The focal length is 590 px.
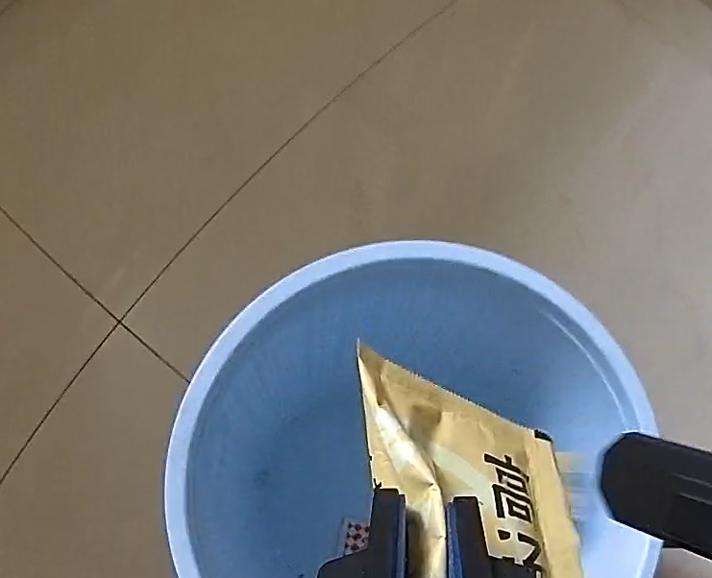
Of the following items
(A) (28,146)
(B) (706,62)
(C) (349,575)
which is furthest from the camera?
(B) (706,62)

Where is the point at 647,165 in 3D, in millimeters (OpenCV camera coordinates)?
(366, -167, 708)

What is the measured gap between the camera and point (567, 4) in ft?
2.556

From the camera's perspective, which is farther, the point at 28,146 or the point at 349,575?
the point at 28,146

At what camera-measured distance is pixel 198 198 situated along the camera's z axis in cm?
63.4

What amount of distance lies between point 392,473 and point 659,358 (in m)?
0.613

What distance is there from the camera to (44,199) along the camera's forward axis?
0.618 m

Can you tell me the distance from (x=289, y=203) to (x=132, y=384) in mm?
246

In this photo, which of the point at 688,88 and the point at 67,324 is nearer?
the point at 67,324

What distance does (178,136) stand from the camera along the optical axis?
0.655 meters

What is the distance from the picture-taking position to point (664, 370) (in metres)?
0.628

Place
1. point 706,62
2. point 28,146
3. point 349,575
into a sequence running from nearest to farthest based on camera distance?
point 349,575 < point 28,146 < point 706,62

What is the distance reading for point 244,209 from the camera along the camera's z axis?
633 mm

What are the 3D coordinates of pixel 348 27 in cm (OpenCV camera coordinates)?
(-1.6, -33.3, 72.3)

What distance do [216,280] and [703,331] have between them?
0.563 m

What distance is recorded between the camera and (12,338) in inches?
22.30

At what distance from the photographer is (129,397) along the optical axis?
1.837 feet

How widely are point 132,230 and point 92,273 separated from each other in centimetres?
6.1

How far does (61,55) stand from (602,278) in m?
0.723

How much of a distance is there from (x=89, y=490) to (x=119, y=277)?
0.214m

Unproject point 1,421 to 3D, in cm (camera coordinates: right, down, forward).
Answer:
(-36.7, 12.2, 53.8)

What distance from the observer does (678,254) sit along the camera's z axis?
67.7 cm
